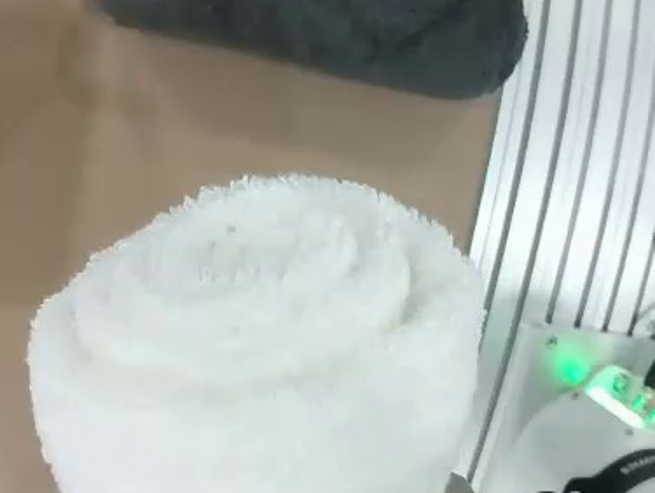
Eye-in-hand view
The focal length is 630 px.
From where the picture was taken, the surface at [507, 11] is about 277 mm away.
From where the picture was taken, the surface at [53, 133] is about 327 mm away.
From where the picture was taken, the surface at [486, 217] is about 508 mm away.
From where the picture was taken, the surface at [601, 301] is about 522 mm away.
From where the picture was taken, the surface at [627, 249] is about 518 mm away.
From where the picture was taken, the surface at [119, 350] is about 81 mm away.
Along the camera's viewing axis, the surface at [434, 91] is 306 mm out.
